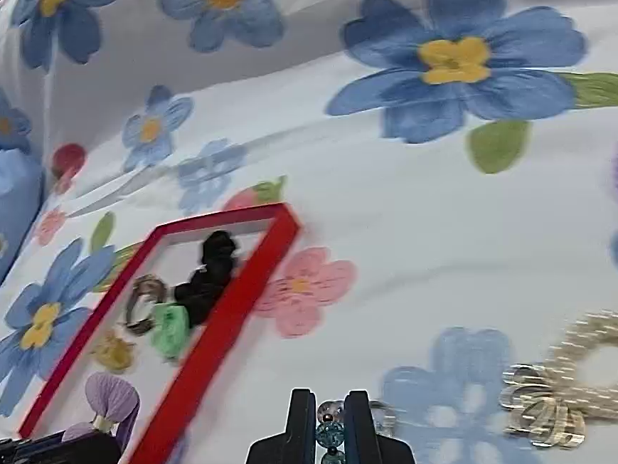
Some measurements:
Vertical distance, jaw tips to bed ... 10 cm
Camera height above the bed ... 21 cm
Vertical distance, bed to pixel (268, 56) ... 7 cm
